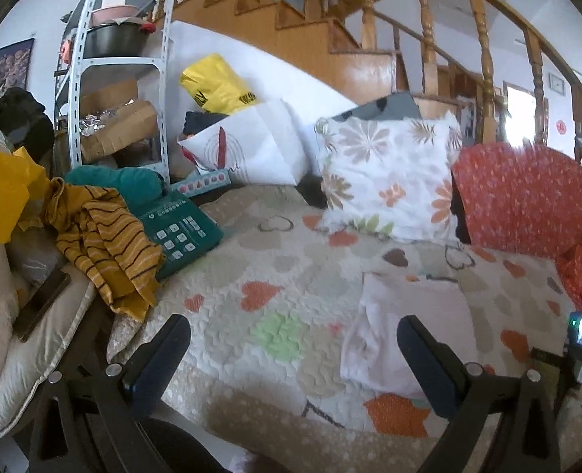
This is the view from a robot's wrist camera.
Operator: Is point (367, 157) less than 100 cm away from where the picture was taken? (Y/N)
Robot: Y.
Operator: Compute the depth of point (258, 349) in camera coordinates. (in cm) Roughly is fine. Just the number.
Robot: 34
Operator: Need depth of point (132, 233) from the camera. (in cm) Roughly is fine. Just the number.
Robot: 42
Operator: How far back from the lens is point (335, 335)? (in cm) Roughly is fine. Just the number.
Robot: 37
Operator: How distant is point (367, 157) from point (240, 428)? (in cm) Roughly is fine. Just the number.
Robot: 73
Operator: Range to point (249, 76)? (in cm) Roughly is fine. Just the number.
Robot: 94
